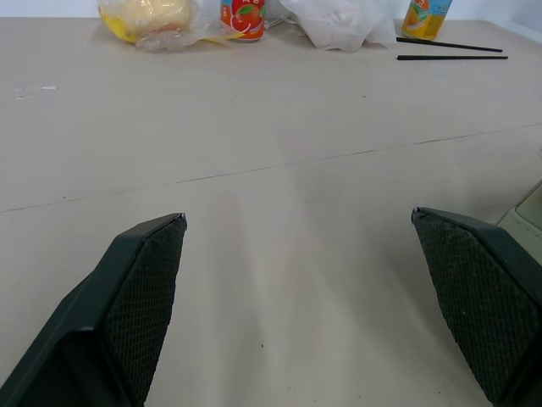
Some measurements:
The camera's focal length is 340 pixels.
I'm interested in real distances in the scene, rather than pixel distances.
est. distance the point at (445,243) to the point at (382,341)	0.095 m
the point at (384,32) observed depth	0.459 m
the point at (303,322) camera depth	0.165 m
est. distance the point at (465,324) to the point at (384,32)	0.480 m
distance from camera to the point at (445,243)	0.084 m
